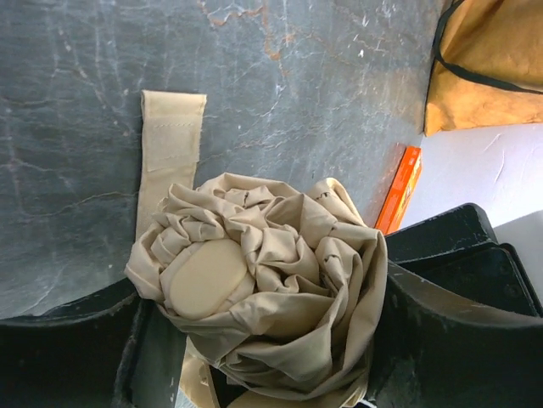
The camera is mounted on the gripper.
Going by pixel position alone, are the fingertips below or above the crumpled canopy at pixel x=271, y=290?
above
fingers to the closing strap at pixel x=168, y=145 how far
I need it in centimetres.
6.3
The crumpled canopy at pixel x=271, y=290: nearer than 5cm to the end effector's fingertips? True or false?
false
